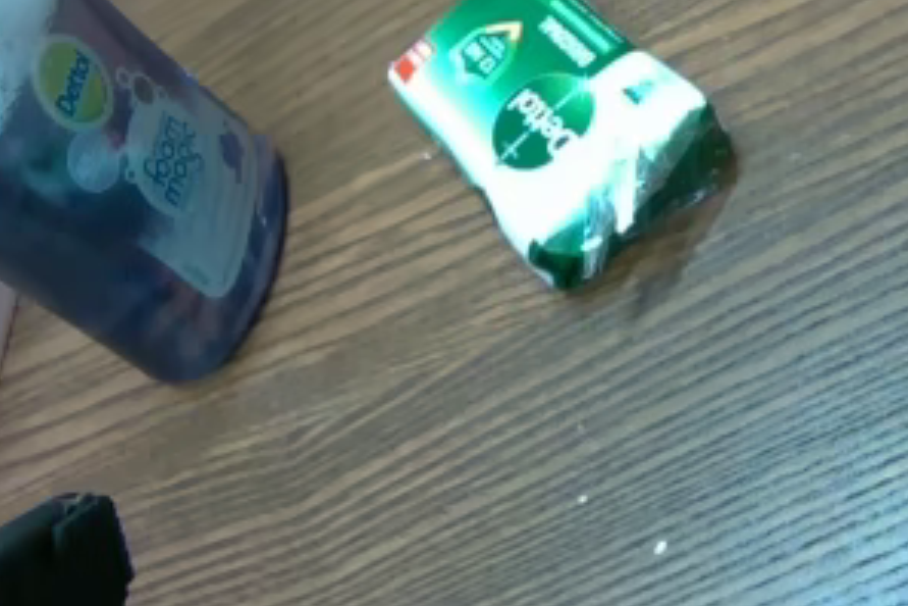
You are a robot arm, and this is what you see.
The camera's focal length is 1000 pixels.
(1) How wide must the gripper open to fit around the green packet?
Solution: approx. 0.049 m
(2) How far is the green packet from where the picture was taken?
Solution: approx. 0.232 m
